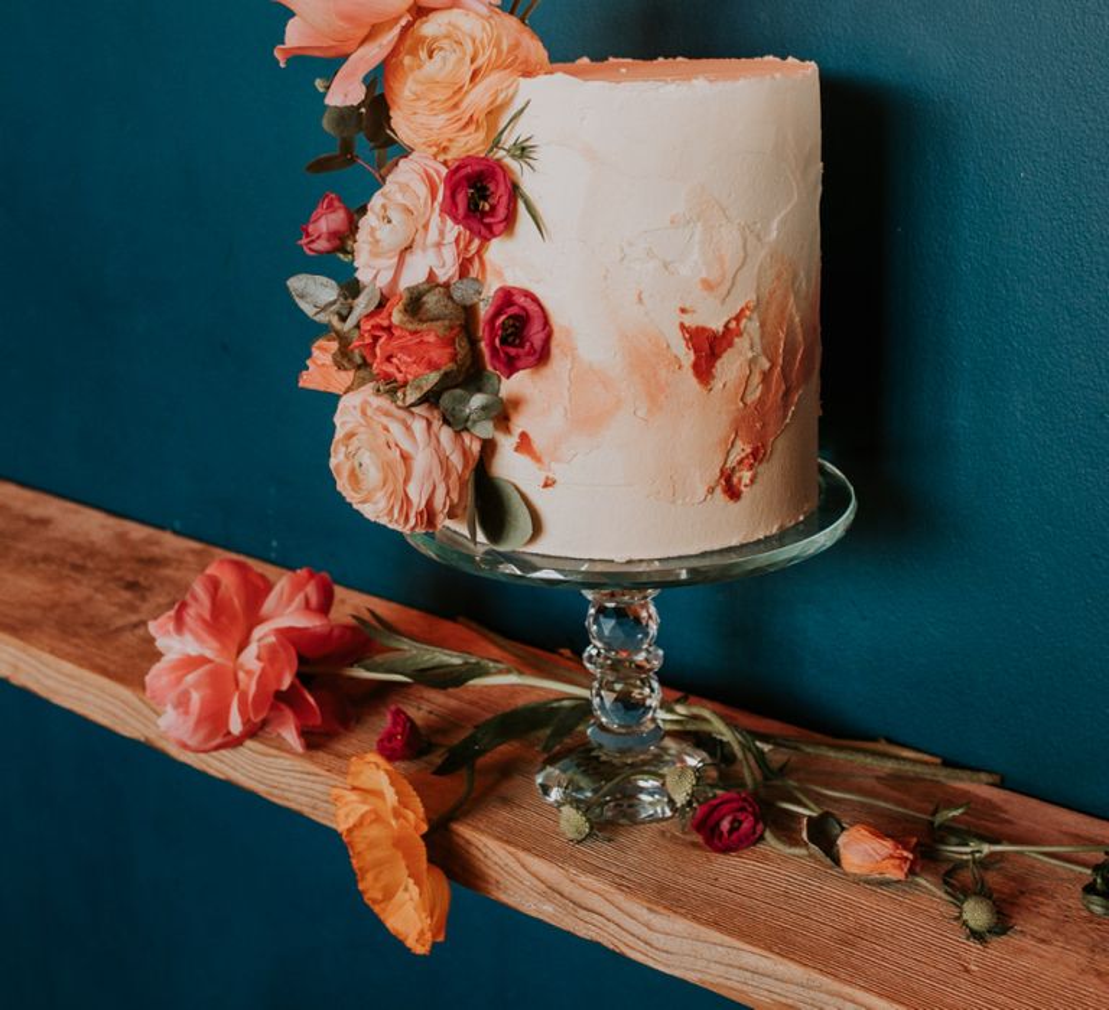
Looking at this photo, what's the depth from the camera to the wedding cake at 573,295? 31.6 in
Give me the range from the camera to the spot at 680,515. 32.4 in
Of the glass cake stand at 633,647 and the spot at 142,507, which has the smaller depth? the glass cake stand at 633,647
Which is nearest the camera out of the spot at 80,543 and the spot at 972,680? the spot at 972,680
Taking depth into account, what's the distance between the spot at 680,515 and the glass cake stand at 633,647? 4.0 in
